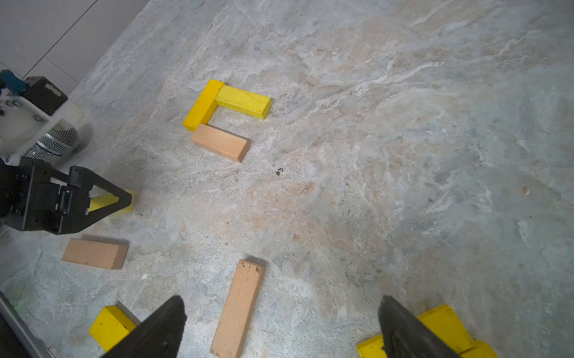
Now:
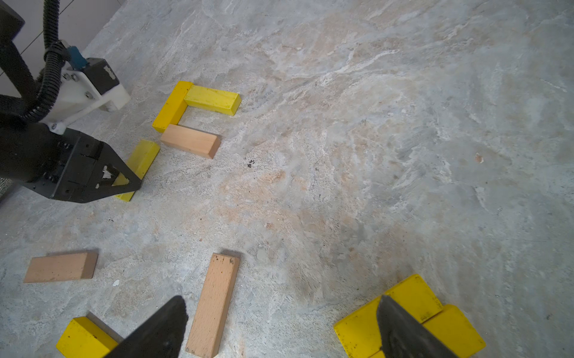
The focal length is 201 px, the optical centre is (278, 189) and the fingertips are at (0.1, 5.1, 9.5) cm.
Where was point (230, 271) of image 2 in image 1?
[255, 280]
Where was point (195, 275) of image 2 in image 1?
[220, 278]
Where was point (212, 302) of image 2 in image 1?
[238, 308]
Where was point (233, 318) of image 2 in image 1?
[256, 325]
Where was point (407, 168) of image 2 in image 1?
[443, 192]
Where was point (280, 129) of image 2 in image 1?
[311, 138]
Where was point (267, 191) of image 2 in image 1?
[295, 201]
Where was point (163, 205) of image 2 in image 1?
[191, 205]
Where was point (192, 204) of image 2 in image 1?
[219, 207]
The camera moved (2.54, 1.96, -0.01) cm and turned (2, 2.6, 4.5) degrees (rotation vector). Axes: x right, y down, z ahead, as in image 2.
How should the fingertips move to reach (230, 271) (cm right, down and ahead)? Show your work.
Same point in image 1: (255, 280)
Lens distortion: small
With the camera's turn undone = (255, 280) rotated by (-2, -2.6, -4.5) degrees = (253, 291)
Parallax in x = 253 - 230 = 23 px
Pixels from centre = 253 - 278 = -25 px
Depth = (focal length × move right - pixels from centre × move ahead) / parallax = (201 × 2.54 - (-25) × (-0.01)) / 23 = (510.54 - 0.25) / 23 = 510.29 / 23 = 22.2 cm
Right of the camera ≈ -5.3 cm
Down from the camera ≈ 8.5 cm
From the fingertips = (right, down, depth) - fingertips = (-5.3, 8.5, 22.2) - (0.1, 5.1, 9.5) = (-5.4, 3.4, 12.7) cm
Between the fingers? no
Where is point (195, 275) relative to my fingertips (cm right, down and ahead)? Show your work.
Same point in image 1: (220, 278)
Lens distortion: small
With the camera's turn undone = (220, 278) rotated by (-2, -2.6, -4.5) degrees = (217, 293)
Parallax in x = 217 - 195 = 22 px
Pixels from centre = 217 - 278 = -61 px
Depth = (focal length × move right - pixels from centre × move ahead) / parallax = (201 × 2.54 - (-61) × (-0.01)) / 22 = (510.54 - 0.61) / 22 = 509.93 / 22 = 23.2 cm
Right of the camera ≈ -9.5 cm
Down from the camera ≈ 9.3 cm
From the fingertips = (right, down, depth) - fingertips = (-9.5, 9.3, 23.2) - (0.1, 5.1, 9.5) = (-9.6, 4.2, 13.7) cm
Between the fingers? no
